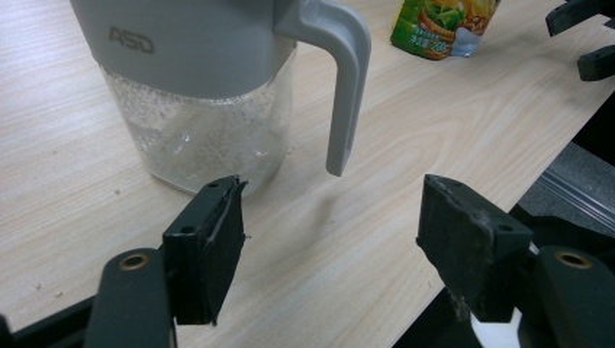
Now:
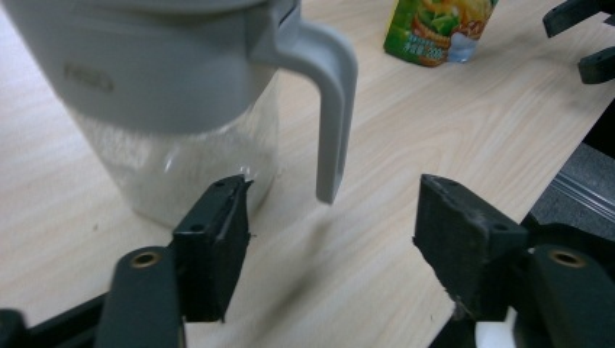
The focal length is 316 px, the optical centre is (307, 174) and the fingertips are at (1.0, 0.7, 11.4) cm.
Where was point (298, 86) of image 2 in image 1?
[310, 71]
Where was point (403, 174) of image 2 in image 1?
[407, 156]
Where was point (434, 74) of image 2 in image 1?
[438, 67]
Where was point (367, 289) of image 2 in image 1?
[370, 256]
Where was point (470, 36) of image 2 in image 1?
[474, 32]
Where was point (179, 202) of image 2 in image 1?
[199, 167]
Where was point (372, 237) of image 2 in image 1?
[376, 211]
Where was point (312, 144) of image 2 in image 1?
[322, 124]
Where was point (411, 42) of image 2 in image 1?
[417, 35]
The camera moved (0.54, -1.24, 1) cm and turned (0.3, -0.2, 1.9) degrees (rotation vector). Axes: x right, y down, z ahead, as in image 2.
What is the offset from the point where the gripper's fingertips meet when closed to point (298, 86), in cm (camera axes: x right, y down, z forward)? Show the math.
In image 1: (310, 71)
Lens distortion: small
With the camera's turn undone = (310, 71) rotated by (-0.3, 0.2, -1.9) degrees = (308, 73)
Parallax in y = 73 - 86 = -13 px
Pixels from centre = 73 - 174 = -101 px
Depth = (focal length * move down - pixels from centre * move ahead) / parallax = (316 * (-1.24) - (-101) * 1) / (-13) = (-391.84 - (-101)) / (-13) = -290.84 / (-13) = 22.4 cm
Right of the camera = (x - centre x) * depth / focal length = (298 - 307) * 22.4 / 316 = -0.6 cm
Down from the camera = (y - centre y) * depth / focal length = (86 - 174) * 22.4 / 316 = -6.2 cm
From the fingertips = (right, down, depth) - fingertips = (-0.6, -6.2, 22.4) - (1.0, 0.7, 11.4) = (-1.6, -6.9, 11.0) cm
Between the fingers? no
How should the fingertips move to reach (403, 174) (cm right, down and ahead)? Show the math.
In image 1: (407, 156)
Lens distortion: small
With the camera's turn undone = (407, 156) rotated by (-0.3, 0.2, -1.9) degrees = (408, 154)
Parallax in y = 154 - 174 = -20 px
Pixels from centre = 154 - 174 = -20 px
Depth = (focal length * move down - pixels from centre * move ahead) / parallax = (316 * (-1.24) - (-20) * 1) / (-20) = (-391.84 - (-20)) / (-20) = -371.84 / (-20) = 18.6 cm
Right of the camera = (x - centre x) * depth / focal length = (403 - 307) * 18.6 / 316 = 5.7 cm
Down from the camera = (y - centre y) * depth / focal length = (174 - 174) * 18.6 / 316 = 0.0 cm
From the fingertips = (right, down, depth) - fingertips = (5.7, 0.0, 18.6) - (1.0, 0.7, 11.4) = (4.7, -0.7, 7.2) cm
Between the fingers? no
